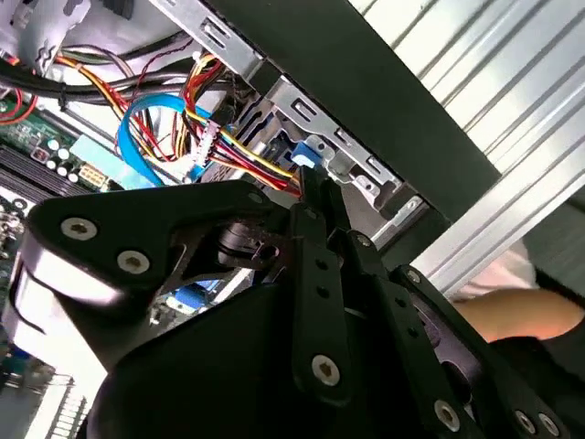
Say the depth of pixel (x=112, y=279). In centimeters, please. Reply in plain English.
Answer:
Looking through the camera, pixel (x=112, y=279) is about 7cm away.
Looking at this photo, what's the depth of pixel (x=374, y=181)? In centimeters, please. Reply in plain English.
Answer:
The range from the camera to pixel (x=374, y=181) is 19cm.
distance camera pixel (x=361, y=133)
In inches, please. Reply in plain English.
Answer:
Pixel (x=361, y=133) lies at roughly 6in from the camera.
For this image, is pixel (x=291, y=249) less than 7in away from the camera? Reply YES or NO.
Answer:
YES.
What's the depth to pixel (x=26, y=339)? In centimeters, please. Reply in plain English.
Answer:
In this image, the depth of pixel (x=26, y=339) is roughly 8cm.
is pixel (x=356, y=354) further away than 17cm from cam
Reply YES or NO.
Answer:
NO.
